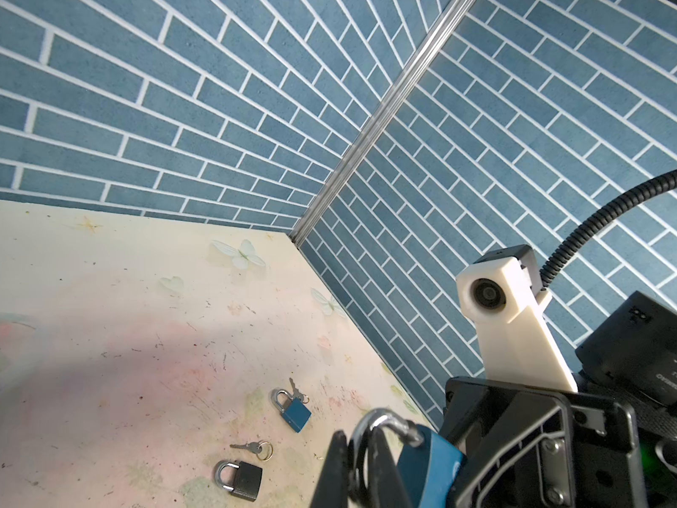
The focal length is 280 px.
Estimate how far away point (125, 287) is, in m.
0.40
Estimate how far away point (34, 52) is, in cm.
30.2
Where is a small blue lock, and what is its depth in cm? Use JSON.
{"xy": [430, 462], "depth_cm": 10.9}
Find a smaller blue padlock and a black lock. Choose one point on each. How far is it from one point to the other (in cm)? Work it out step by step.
Smaller blue padlock: pixel (295, 413), depth ≈ 43.0 cm
Black lock: pixel (244, 487), depth ≈ 32.1 cm
Gap in the image plane ≈ 4.5 cm
Depth gap = 43.0 - 32.1 = 10.9 cm
Straight-line distance = √(gap in the image plane² + depth gap²) = √(4.5² + 10.9²) = 11.8 cm
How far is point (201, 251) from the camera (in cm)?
54.6
